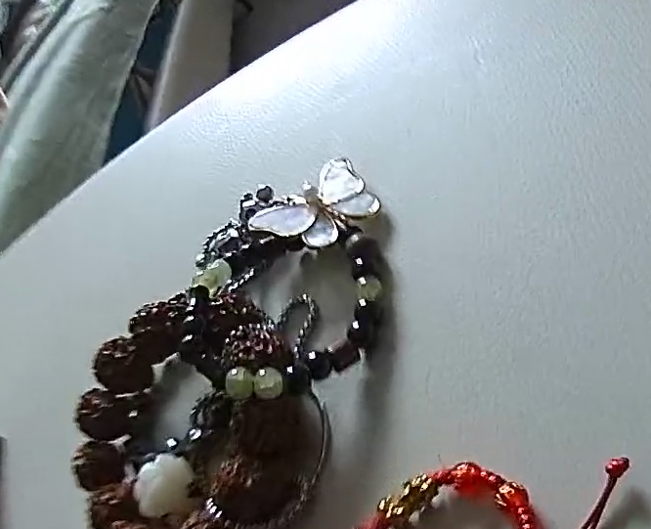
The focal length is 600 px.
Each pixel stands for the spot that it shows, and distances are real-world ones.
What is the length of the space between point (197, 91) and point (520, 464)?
0.958 meters

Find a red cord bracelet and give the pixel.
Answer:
[464,527]

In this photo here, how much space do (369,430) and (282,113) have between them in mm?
158

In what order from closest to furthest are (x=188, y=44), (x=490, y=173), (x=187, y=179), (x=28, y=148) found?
(x=490, y=173) → (x=187, y=179) → (x=28, y=148) → (x=188, y=44)

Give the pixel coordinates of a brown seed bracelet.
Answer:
[151, 478]

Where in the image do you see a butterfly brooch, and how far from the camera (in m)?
(327,199), 0.199 m

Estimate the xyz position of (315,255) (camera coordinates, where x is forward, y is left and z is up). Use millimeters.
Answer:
(195, 3, 3)

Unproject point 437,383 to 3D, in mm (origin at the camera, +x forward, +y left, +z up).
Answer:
(145, -28, -29)

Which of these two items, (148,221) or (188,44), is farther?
(188,44)

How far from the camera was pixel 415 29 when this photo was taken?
9.54 inches

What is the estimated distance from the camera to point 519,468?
0.395 feet

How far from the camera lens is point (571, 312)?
0.134 metres

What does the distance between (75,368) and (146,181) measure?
0.101m

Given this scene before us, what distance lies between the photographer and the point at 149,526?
157mm

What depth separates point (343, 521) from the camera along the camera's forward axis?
0.139 m

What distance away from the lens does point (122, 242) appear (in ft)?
0.915

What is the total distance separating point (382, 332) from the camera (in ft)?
0.535

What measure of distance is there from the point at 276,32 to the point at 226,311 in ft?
4.463

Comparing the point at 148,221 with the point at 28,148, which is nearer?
the point at 148,221

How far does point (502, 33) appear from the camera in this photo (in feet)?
0.688
